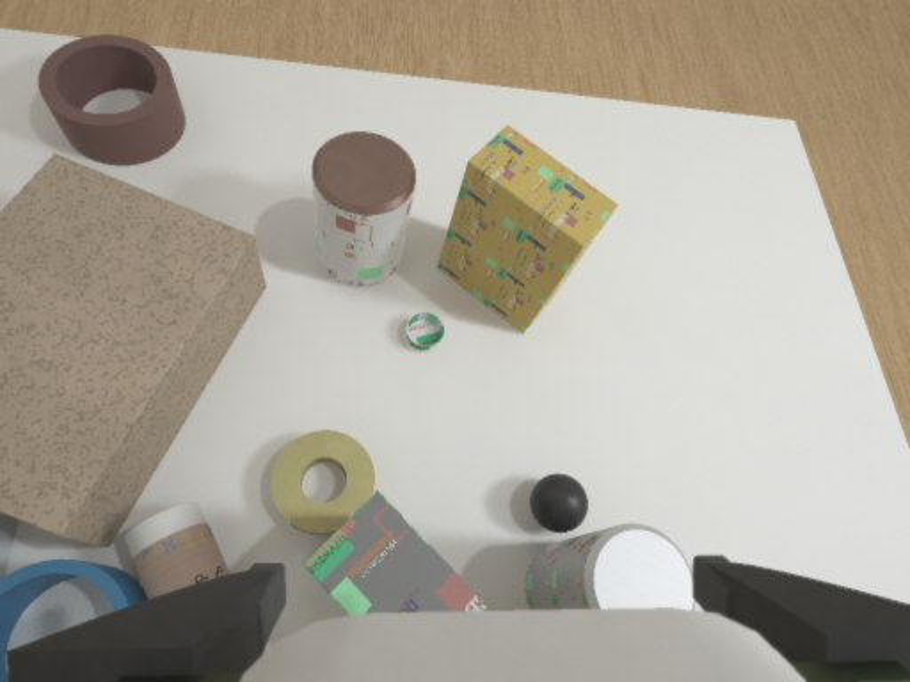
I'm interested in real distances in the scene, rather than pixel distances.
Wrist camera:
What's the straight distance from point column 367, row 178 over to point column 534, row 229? 5 in
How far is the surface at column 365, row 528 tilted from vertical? 90°
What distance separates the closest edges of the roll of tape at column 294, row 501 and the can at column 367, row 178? 5 in
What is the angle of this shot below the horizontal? 64°
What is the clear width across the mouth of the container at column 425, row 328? 1 in
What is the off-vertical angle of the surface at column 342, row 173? 90°
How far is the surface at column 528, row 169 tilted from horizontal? 0°
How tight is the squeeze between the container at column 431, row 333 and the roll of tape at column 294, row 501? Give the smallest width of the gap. 4 in
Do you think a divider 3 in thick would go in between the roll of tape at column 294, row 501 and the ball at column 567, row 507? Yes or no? Yes
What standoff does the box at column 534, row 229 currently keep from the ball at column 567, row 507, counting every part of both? 5 in
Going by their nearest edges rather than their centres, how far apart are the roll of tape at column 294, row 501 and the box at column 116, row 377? 3 in
